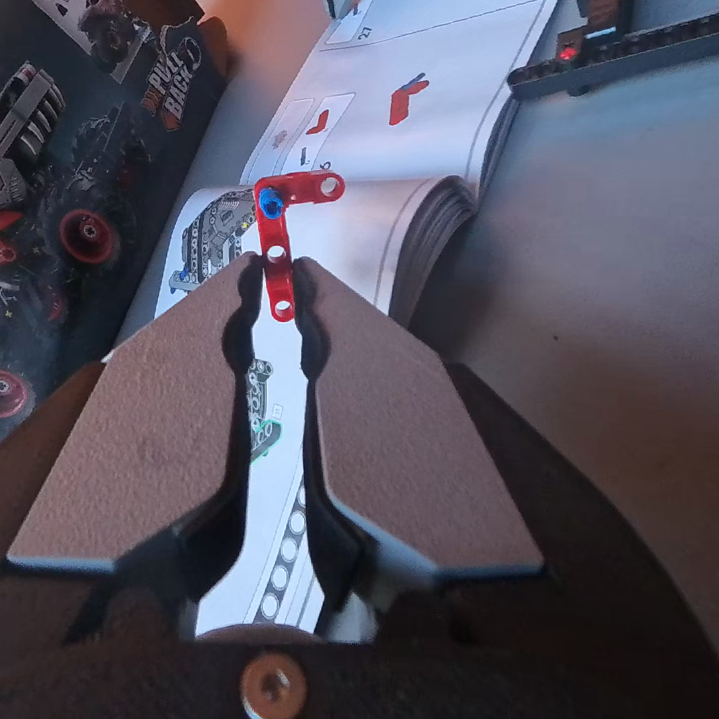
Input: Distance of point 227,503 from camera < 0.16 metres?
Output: Yep
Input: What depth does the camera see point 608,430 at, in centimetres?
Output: Approx. 14.4 centimetres
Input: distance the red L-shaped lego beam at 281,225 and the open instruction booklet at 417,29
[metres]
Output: Approx. 0.170 metres
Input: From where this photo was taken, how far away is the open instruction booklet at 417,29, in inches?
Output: Approx. 9.6 inches
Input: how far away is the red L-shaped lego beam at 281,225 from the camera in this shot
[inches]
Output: Approx. 5.3 inches
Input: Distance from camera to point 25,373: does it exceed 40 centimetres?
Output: Nope
